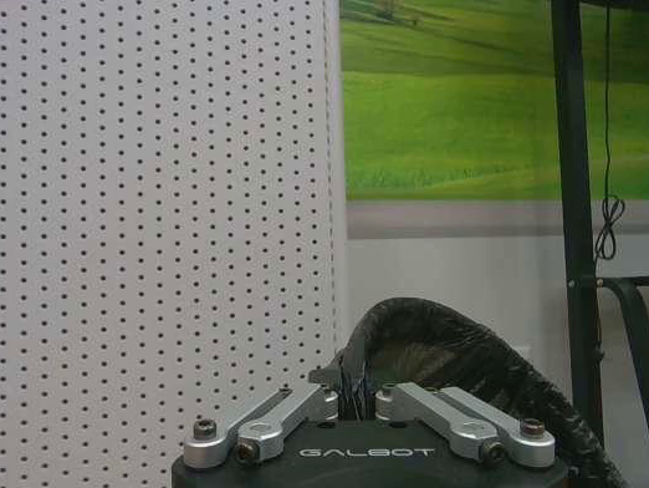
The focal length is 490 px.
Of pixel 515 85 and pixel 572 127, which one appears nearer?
pixel 572 127

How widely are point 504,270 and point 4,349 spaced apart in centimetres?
99.2

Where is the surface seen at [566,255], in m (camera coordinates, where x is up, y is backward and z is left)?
(-0.026, -1.044, -0.517)

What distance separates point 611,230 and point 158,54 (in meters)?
1.026

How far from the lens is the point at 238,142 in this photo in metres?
0.501

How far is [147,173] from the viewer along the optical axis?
47.8 centimetres

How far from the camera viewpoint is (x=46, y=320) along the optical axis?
17.54 inches

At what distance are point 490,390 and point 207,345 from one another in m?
0.270

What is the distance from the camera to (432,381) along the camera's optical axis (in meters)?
0.318

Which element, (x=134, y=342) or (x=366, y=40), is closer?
(x=134, y=342)

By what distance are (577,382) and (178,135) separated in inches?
36.96

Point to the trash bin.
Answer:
(473, 384)

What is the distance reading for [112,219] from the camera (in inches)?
18.38

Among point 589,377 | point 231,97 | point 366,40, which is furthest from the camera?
point 366,40

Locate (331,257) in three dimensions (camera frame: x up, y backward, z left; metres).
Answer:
(-0.014, -0.512, -0.007)

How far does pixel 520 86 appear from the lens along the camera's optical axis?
3.898 ft

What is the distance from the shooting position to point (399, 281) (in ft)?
3.539

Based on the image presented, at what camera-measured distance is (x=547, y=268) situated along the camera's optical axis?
1.159 metres
